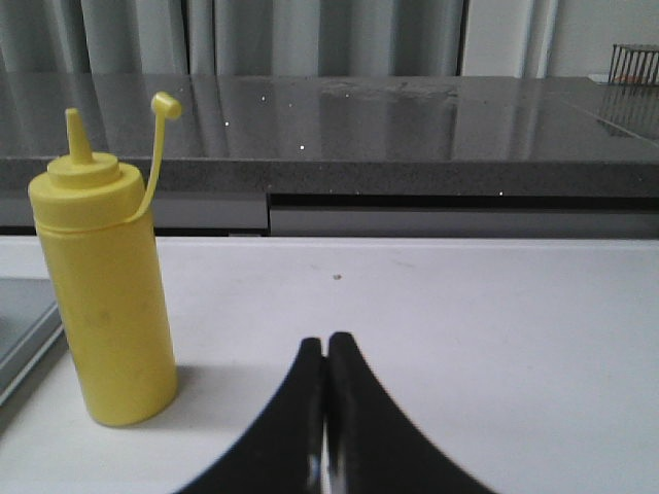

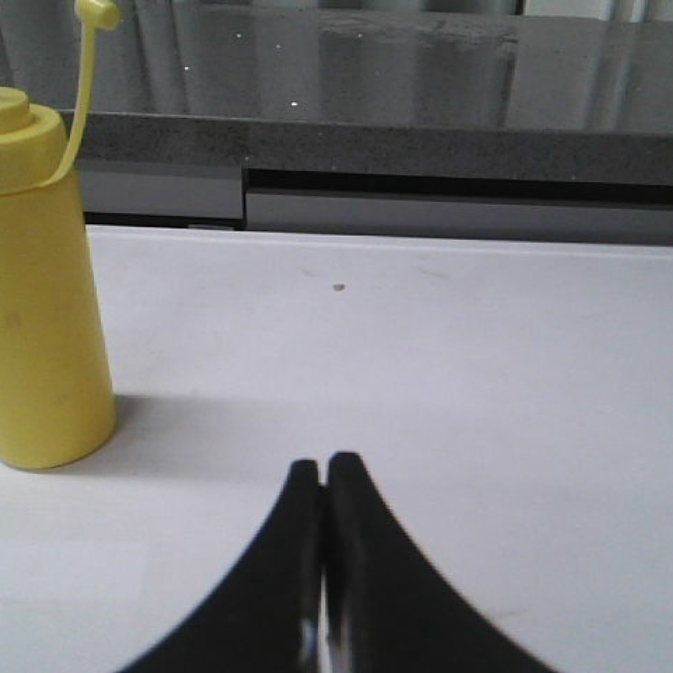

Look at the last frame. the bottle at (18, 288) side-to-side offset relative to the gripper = Left 5.1 inches
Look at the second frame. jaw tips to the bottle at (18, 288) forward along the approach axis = 6.8 inches
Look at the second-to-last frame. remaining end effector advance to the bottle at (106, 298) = 6.6 inches
